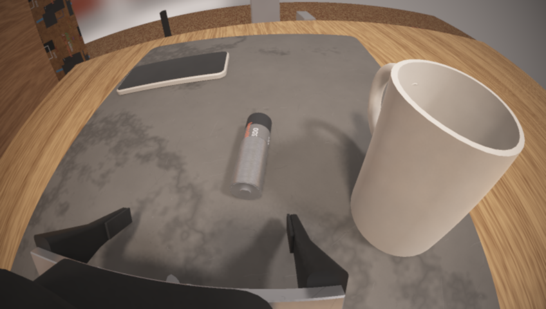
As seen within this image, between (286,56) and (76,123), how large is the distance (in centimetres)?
30.2

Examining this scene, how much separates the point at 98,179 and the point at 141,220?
7.2cm

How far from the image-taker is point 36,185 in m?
0.167

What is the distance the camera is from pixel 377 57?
32.1cm

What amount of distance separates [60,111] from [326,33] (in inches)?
18.82

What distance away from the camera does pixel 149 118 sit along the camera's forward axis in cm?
22.9

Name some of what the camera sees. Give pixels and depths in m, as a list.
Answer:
- phone (176, 72): 0.283 m
- mug (427, 156): 0.076 m

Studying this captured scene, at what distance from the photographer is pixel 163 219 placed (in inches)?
5.85

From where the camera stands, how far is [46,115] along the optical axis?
26.5 centimetres

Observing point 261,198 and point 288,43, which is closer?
point 261,198

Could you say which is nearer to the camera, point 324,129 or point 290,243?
point 290,243

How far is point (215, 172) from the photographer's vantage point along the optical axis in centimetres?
17.7

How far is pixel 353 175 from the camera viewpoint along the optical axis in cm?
17.0

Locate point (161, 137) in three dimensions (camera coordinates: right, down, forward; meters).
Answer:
(-0.104, -0.016, 0.207)

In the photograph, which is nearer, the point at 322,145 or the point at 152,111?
the point at 322,145

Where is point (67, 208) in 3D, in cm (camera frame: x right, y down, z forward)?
(-18.0, 4.7, 15.1)

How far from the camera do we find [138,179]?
17.3 cm

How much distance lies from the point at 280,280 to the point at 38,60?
27.09 inches
